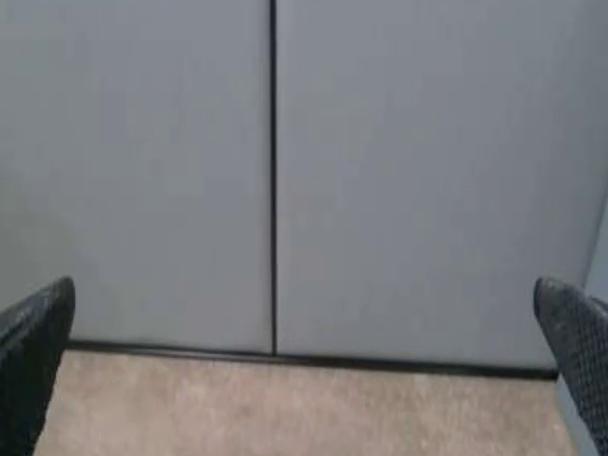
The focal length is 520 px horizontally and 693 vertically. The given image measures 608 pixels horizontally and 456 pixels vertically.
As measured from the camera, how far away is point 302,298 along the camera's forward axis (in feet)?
2.333

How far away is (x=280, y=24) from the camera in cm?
55.7

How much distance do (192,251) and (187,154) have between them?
108 millimetres

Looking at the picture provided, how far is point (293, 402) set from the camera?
696 millimetres

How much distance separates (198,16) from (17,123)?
0.251 metres

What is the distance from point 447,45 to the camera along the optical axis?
1.832 feet

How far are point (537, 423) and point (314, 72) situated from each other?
0.451m

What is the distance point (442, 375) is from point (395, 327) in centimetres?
9.7

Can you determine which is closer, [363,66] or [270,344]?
[363,66]

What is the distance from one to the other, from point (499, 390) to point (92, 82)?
0.611 meters

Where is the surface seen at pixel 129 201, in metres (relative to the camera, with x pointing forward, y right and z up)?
(0.655, -0.223, 0.025)

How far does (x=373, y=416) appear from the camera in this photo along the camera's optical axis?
68.7cm

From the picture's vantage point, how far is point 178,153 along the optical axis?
62.3 cm

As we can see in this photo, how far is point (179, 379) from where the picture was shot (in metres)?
0.712

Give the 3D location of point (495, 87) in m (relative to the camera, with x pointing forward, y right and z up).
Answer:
(0.573, 0.197, 0.108)

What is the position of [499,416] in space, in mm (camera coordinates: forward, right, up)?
(704, 258, -189)

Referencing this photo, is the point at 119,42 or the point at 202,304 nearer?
the point at 119,42

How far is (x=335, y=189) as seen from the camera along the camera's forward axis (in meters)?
0.636

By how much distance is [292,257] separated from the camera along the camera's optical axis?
26.84 inches

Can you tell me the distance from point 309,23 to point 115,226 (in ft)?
1.044
